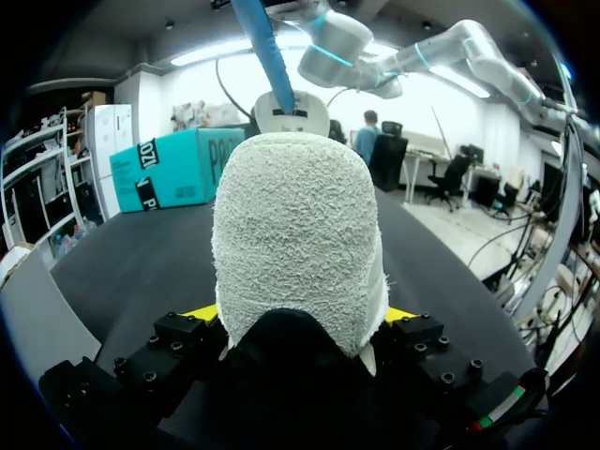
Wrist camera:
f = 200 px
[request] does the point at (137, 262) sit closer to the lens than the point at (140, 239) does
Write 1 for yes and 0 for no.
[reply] 1
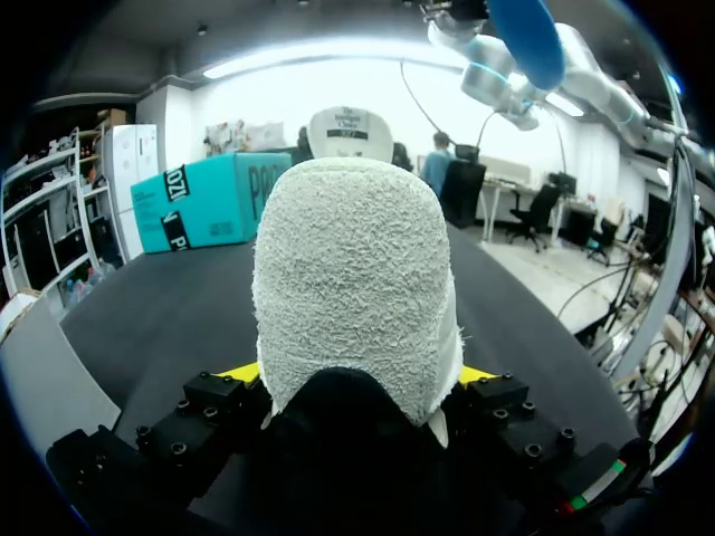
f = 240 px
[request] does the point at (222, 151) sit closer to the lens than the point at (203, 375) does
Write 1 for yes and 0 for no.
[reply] 0
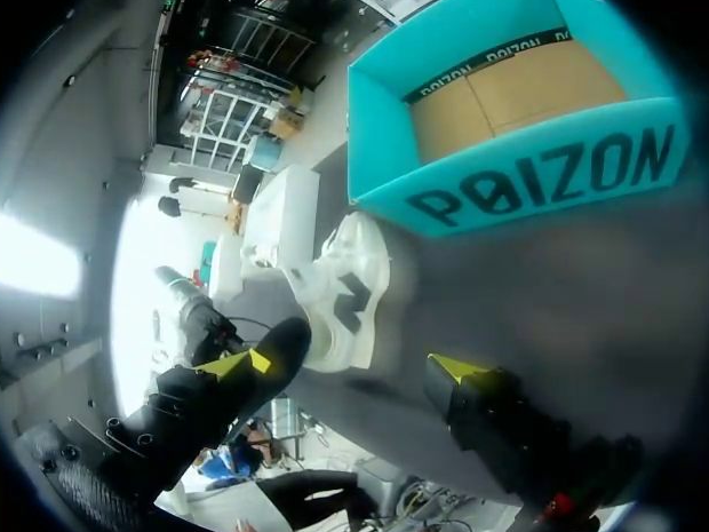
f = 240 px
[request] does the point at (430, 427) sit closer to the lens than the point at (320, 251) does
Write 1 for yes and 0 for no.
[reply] 1
